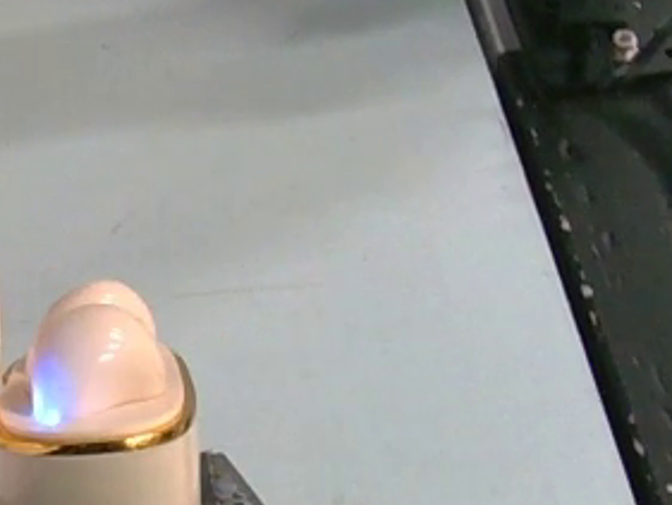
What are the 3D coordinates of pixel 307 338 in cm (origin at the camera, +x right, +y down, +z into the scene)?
(-1.3, 3.4, 41.2)

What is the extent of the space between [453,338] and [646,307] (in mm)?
73

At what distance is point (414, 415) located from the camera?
394 mm

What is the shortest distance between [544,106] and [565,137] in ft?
0.062

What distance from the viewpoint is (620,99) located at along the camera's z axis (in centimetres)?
48.2

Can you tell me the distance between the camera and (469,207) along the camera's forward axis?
17.80 inches

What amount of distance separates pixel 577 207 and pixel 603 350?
66 mm

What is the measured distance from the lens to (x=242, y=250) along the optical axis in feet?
1.433

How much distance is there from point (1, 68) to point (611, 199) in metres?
0.286

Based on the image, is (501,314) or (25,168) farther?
(25,168)

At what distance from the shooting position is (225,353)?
40.7 cm

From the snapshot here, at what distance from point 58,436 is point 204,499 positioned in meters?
0.030

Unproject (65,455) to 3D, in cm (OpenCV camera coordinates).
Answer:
(-2.6, 2.0, 9.5)

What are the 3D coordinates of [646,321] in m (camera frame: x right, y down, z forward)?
(0.114, 0.027, 0.418)

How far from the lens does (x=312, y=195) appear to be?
454 mm

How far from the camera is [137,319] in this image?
109 mm

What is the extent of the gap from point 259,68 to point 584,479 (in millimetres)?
238

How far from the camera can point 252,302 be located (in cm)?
42.2

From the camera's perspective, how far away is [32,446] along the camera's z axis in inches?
3.81
